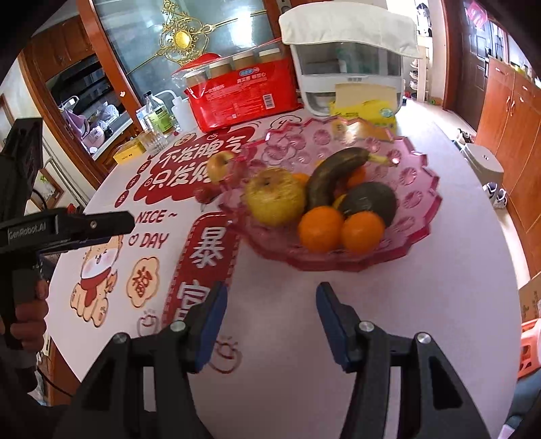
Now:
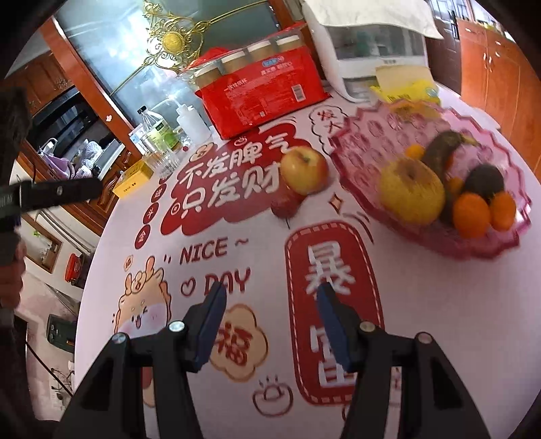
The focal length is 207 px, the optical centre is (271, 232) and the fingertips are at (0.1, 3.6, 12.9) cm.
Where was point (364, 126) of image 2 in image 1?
[284, 138]
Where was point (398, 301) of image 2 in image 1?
[244, 283]
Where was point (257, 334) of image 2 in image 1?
[155, 279]
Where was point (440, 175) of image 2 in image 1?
[320, 187]
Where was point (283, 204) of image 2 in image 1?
[198, 193]
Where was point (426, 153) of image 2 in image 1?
[319, 166]
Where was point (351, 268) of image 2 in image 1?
[224, 249]
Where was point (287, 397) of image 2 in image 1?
[154, 326]
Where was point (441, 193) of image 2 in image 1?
[287, 201]
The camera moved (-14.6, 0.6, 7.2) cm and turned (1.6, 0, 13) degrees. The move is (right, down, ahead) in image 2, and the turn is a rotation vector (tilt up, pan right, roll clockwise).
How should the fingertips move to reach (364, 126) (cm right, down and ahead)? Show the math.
Same point in image 1: (284, 138)
Lens distortion: too large to triangulate
Estimated depth: about 24.7 cm
Right of the camera: about 13.4 cm
Down from the camera: about -15.3 cm
Offset = (right, down, depth) - fingertips = (13.4, -15.3, 24.7) - (0.1, 3.6, 12.9) = (13.3, -18.9, 11.8) cm
Between the fingers? no
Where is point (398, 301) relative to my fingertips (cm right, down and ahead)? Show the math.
Same point in image 1: (244, 283)
Lens distortion: too large to triangulate
Estimated depth: about 17.3 cm
Right of the camera: about 12.9 cm
Down from the camera: about 7.0 cm
Offset = (right, down, depth) - fingertips = (12.9, 7.0, 17.3) - (0.1, 3.6, 12.9) = (12.8, 3.4, 4.4) cm
Between the fingers? no
